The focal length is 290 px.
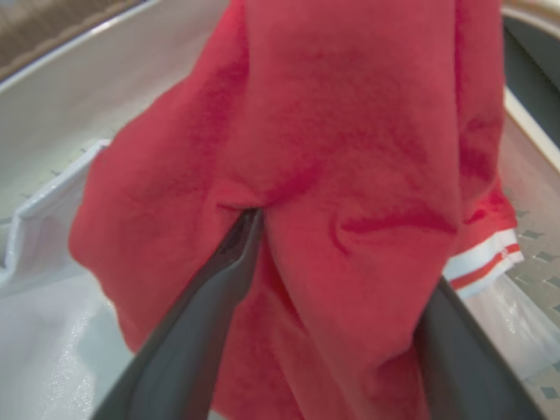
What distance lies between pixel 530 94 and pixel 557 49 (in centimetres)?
5.7

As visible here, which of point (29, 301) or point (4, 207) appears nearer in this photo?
point (4, 207)

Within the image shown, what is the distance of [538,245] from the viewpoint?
0.121m

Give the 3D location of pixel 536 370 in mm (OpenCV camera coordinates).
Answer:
(126, 80, 125)

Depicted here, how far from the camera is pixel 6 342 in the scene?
0.410 feet

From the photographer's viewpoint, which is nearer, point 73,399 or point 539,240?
point 539,240

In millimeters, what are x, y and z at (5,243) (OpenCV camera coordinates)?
(-98, 12, 109)

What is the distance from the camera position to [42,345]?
137 millimetres

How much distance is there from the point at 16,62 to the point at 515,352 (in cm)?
38.3

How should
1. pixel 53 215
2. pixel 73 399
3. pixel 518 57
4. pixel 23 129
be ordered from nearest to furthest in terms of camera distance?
pixel 23 129 < pixel 53 215 < pixel 73 399 < pixel 518 57

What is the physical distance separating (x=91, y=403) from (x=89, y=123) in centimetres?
13.7

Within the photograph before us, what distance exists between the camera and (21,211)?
0.345 ft

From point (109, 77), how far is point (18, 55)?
205 millimetres

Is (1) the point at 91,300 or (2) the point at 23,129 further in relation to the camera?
(1) the point at 91,300

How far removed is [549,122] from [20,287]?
0.388 m

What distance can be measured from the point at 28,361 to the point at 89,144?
0.104 meters

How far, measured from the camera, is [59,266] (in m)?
0.129

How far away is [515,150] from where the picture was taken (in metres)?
0.108

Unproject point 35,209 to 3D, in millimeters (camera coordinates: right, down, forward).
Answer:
(-86, 0, 107)

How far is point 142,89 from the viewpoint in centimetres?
10.3

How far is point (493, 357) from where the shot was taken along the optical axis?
0.054 meters

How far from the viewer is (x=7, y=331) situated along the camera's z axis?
0.408ft

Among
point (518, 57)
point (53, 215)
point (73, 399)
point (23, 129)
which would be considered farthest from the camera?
point (518, 57)
